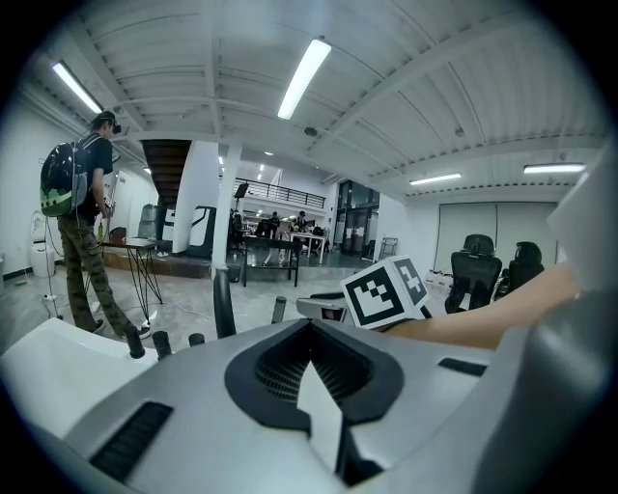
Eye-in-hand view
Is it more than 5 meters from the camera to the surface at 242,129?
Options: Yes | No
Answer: No
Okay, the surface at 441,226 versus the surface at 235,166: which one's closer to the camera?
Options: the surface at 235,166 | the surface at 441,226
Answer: the surface at 235,166
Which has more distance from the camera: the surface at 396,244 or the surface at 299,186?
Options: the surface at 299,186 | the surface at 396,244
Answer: the surface at 299,186
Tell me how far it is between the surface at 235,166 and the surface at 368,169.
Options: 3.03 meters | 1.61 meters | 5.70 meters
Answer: 3.03 meters
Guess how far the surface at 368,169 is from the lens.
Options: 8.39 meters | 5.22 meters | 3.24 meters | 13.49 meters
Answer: 3.24 meters
